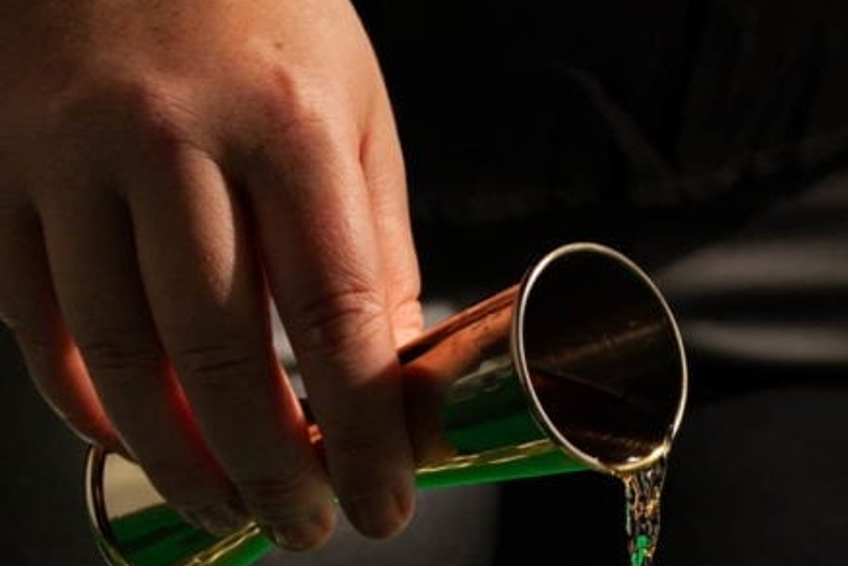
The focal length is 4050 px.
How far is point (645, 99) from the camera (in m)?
1.144
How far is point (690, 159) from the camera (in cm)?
116.3
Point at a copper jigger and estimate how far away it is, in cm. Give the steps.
Position in the image: (469, 398)
Edges: (105, 559), (670, 326)
Size in the image = sqrt((670 - 105)^2 + (559 - 326)^2) = 611 px
Actual size ≈ 11.7 cm
Depth = focal length * actual size / size in the image = 4050 * 11.7 / 611 = 77.6 cm
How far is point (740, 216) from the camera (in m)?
1.185
